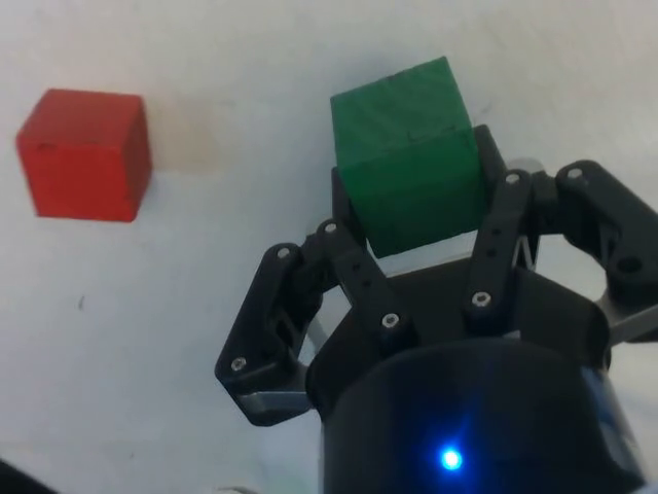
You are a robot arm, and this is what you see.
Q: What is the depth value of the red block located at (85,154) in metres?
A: 0.297 m
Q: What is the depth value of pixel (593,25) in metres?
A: 0.302 m
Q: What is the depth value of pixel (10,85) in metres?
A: 0.328 m
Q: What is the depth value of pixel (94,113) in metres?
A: 0.314 m
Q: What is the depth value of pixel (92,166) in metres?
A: 0.302 m
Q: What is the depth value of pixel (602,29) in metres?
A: 0.303 m
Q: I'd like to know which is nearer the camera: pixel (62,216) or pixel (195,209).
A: Pixel (62,216)
